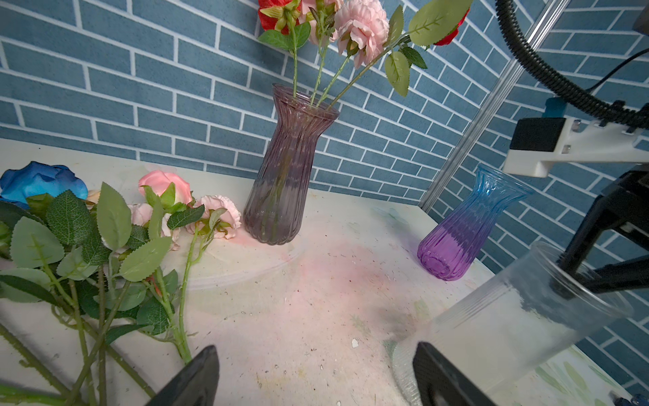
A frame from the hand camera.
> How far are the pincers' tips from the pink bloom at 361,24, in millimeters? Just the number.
358
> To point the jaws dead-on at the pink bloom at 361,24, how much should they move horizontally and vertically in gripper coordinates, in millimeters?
right 59 / up 165
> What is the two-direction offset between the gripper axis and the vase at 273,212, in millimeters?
left 69 / down 69
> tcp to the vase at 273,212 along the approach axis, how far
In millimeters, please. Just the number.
263
